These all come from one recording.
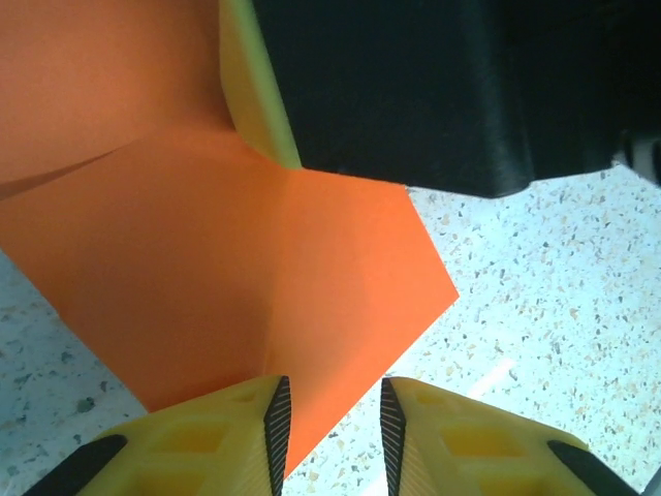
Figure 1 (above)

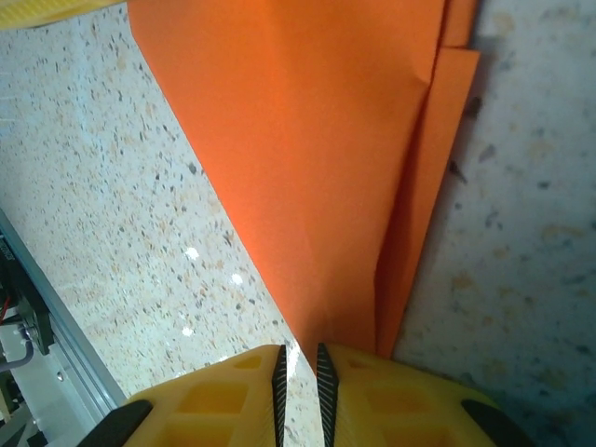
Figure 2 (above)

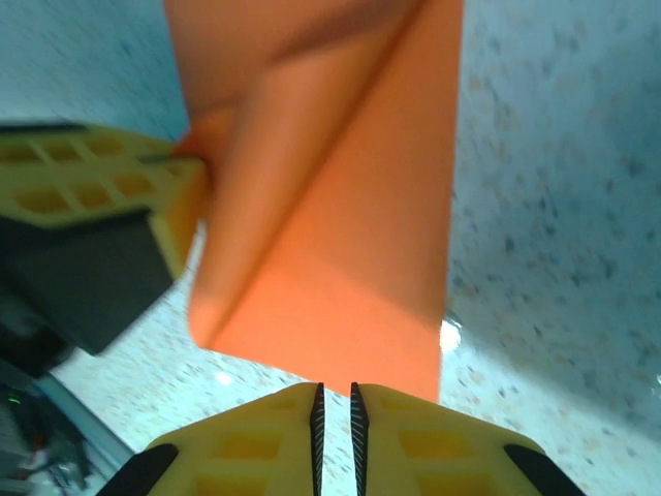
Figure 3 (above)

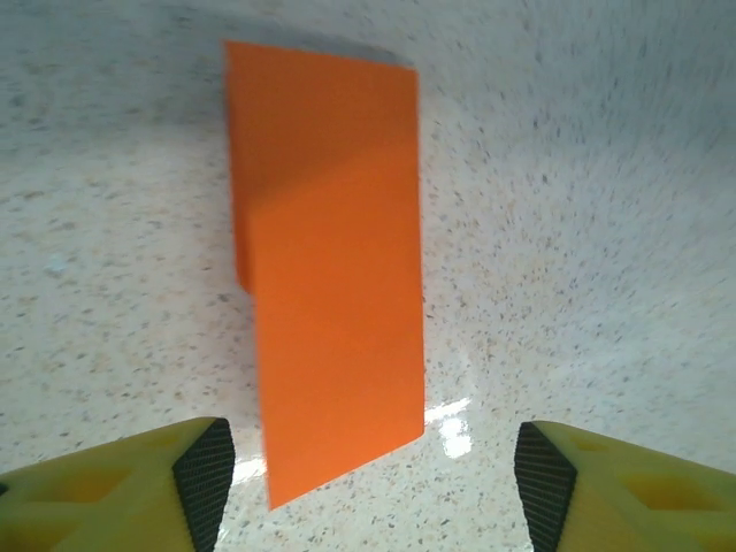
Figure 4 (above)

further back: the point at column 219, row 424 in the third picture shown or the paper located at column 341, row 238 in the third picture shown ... The paper located at column 341, row 238 in the third picture shown.
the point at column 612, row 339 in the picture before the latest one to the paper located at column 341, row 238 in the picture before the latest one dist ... 6.9 centimetres.
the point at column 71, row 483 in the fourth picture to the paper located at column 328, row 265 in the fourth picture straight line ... 13.4 centimetres.
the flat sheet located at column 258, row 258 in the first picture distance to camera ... 10.8 centimetres.
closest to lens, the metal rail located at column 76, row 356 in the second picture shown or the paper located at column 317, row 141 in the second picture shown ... The paper.
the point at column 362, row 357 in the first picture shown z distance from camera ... 12.4 centimetres.
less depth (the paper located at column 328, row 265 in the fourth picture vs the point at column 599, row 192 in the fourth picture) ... The paper located at column 328, row 265 in the fourth picture.
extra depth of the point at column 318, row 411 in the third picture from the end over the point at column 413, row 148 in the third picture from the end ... 4.0 centimetres.
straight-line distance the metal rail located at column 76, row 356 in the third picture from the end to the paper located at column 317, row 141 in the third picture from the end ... 32.4 centimetres.
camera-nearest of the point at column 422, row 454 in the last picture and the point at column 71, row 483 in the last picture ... The point at column 71, row 483 in the last picture.
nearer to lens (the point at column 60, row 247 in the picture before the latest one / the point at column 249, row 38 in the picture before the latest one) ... The point at column 60, row 247 in the picture before the latest one.
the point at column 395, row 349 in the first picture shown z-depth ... 12.9 centimetres.
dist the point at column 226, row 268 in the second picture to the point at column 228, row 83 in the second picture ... 5.5 centimetres.
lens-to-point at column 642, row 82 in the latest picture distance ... 27.0 centimetres.
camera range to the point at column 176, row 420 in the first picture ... 6.9 centimetres.
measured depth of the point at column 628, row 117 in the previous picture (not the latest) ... 7.1 centimetres.
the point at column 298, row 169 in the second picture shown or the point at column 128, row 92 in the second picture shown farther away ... The point at column 128, row 92 in the second picture shown.
